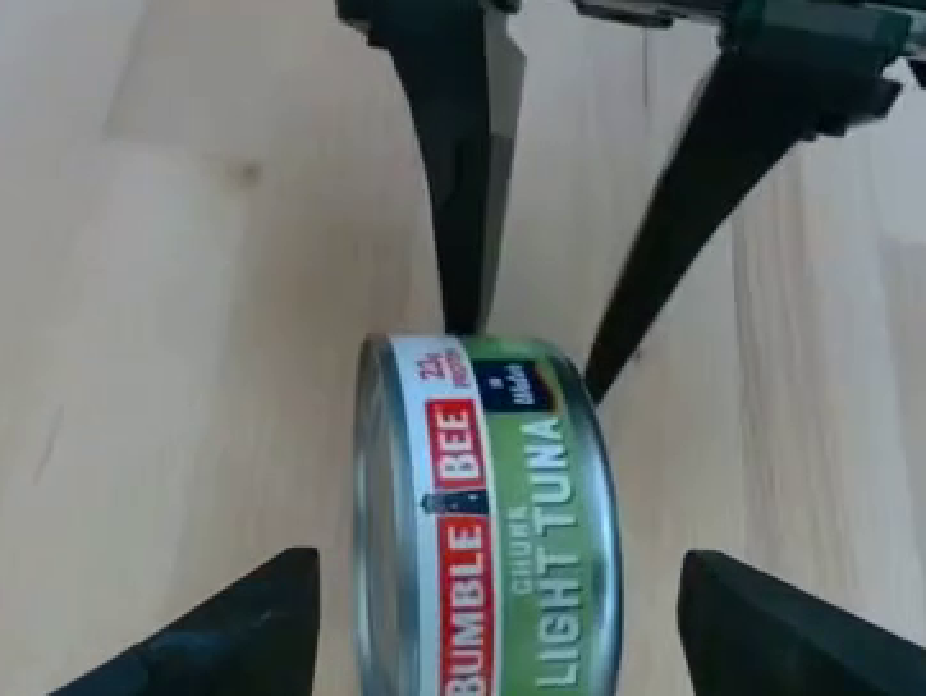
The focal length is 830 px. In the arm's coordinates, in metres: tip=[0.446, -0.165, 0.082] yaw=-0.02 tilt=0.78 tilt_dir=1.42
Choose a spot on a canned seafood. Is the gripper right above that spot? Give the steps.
Canned seafood: pixel (489, 569)
Going straight down, the gripper lands at: (458, 612)
Offset right in the image ≈ 0.005 m
Offset up in the image ≈ 0.006 m
Image right, in the arm's axes = (cos(yaw), sin(yaw)) = (cos(-0.02), sin(-0.02)) = (1.000, -0.020)
Image up, in the arm's axes = (-sin(yaw), cos(yaw)) = (0.020, 1.000)
Move = offset right * image right + offset up * image up = 0.005 * (1.000, -0.020) + 0.006 * (0.020, 1.000) = (0.005, 0.006) m
New position = tip + move = (0.446, -0.165) + (0.005, 0.006) = (0.451, -0.159) m
Distance to move = sqrt(0.005^2 + 0.006^2) = 0.008 m
Lined up (within 0.02 m)? 0.008 < 0.02, so yes
